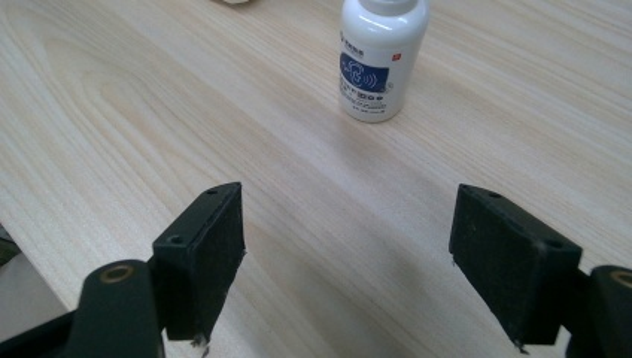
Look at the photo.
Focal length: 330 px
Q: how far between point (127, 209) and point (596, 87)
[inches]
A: 8.8
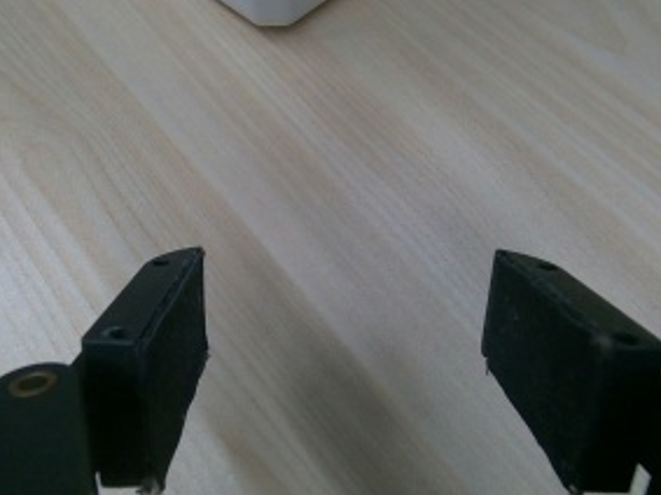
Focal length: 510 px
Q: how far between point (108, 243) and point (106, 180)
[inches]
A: 0.8
